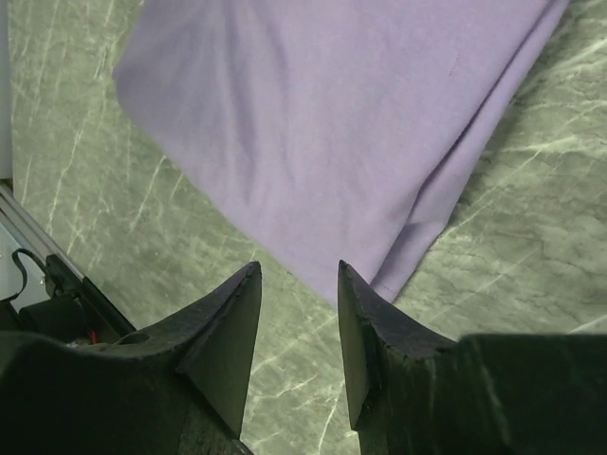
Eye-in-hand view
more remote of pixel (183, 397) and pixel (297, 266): Pixel (297, 266).
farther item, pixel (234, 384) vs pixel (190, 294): Pixel (190, 294).
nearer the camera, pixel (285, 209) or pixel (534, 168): Pixel (534, 168).
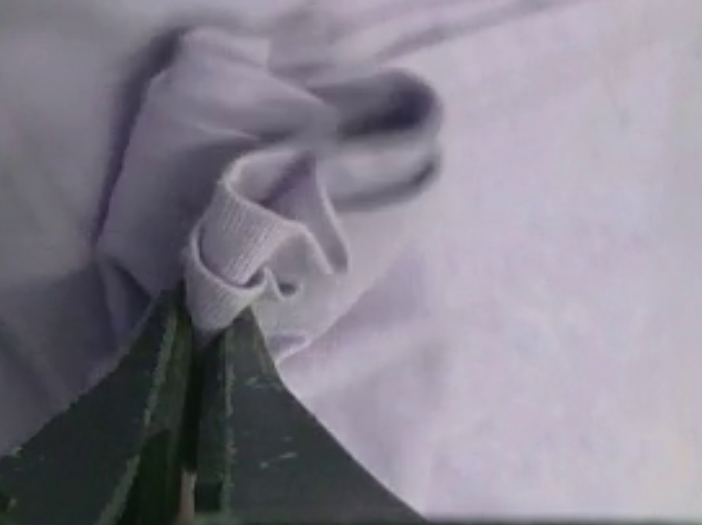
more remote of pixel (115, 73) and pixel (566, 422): Pixel (566, 422).
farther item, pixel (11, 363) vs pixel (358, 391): Pixel (358, 391).
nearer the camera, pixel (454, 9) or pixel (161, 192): Pixel (161, 192).
